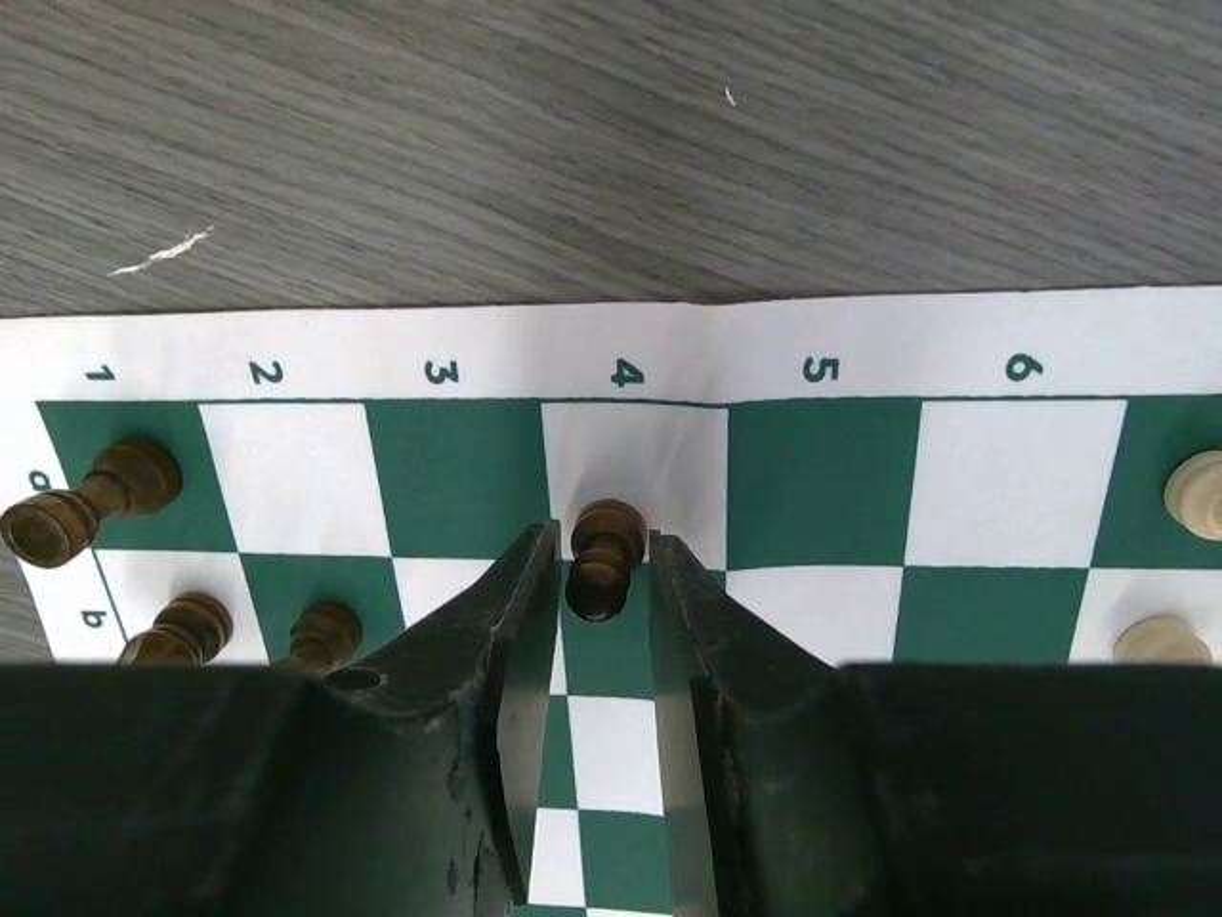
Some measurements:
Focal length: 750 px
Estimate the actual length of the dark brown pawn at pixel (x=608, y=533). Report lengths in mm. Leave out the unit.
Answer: 25
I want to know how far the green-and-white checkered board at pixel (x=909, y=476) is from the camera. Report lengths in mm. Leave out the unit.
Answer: 147
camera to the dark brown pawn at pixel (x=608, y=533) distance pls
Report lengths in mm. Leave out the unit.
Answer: 150
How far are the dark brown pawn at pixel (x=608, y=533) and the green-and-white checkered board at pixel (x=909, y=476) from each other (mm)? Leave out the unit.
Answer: 61
